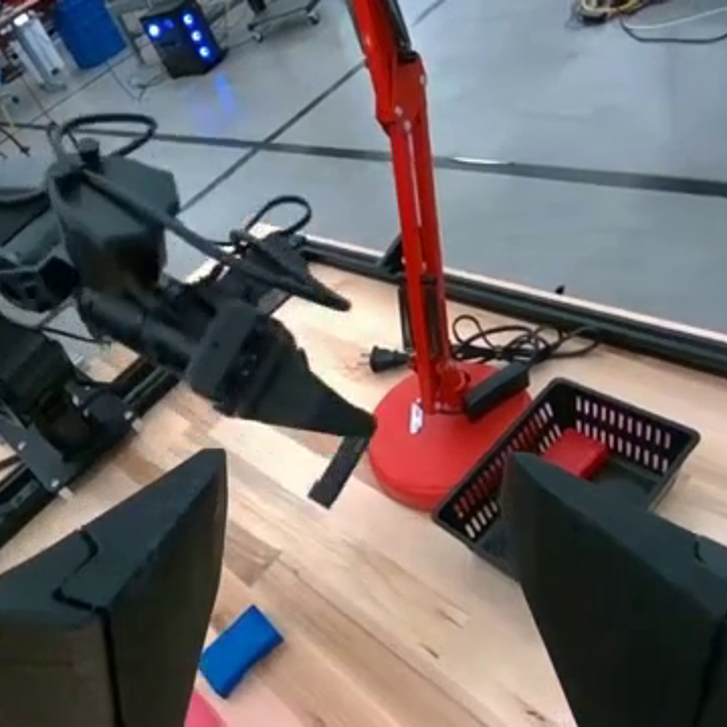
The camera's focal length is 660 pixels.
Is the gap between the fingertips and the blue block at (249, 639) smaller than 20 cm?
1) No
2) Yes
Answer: 1) No
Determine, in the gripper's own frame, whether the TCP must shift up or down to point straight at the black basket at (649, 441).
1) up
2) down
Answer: 2) down
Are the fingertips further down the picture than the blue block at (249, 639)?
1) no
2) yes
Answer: 1) no
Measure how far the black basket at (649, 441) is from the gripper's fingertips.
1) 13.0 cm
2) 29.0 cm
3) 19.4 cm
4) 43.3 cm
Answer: 4) 43.3 cm
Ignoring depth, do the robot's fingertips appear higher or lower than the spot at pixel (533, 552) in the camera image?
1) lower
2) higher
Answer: 2) higher
